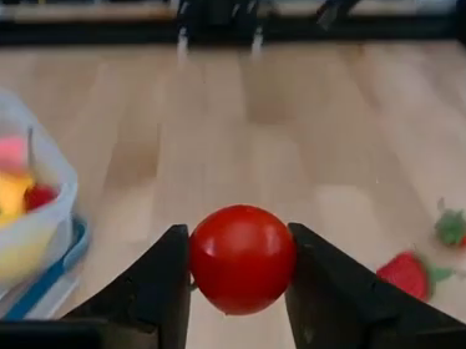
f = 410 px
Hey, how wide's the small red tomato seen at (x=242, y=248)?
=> Width-wise, the small red tomato seen at (x=242, y=248) comes in at 2.3 cm.
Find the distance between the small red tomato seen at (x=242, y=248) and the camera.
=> The distance between the lens and the small red tomato seen at (x=242, y=248) is 8.2 cm.
